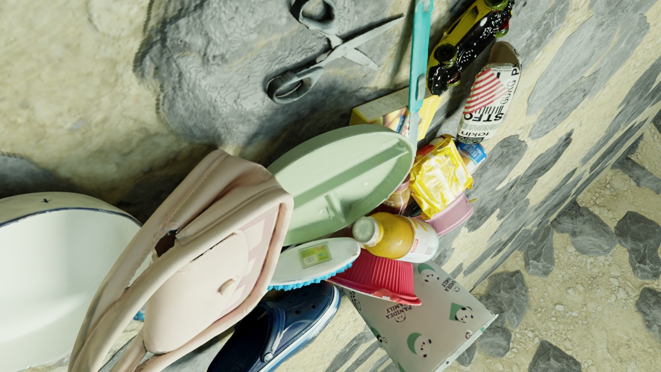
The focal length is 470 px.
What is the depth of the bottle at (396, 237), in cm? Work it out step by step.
Edge pixels: (352, 228), (438, 245)
Real size ≈ 13.3 cm
Size in pixels = √((438 - 352)² + (245 - 228)²) = 88 px
Distance from the camera = focal length × real size / size in pixels = 470 × 13.3 / 88 = 71.0 cm
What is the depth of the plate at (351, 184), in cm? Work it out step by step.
Edge pixels: (283, 245), (408, 139)
Real size ≈ 20.0 cm
Size in pixels = √((408 - 283)² + (245 - 139)²) = 164 px
Distance from the camera = focal length × real size / size in pixels = 470 × 20.0 / 164 = 57.3 cm
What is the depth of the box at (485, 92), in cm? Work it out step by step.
Edge pixels: (509, 42), (467, 143)
Real size ≈ 16.4 cm
Size in pixels = √((509 - 467)² + (143 - 42)²) = 109 px
Distance from the camera = focal length × real size / size in pixels = 470 × 16.4 / 109 = 70.7 cm
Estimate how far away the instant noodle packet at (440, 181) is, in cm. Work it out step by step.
Edge pixels: (421, 147), (451, 202)
Real size ≈ 10.4 cm
Size in pixels = √((451 - 421)² + (202 - 147)²) = 63 px
Distance from the camera = focal length × real size / size in pixels = 470 × 10.4 / 63 = 77.6 cm
